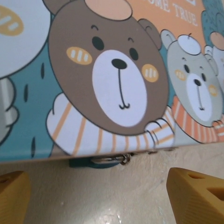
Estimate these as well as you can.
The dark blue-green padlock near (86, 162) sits 1.3 inches from the gripper's fingertips.
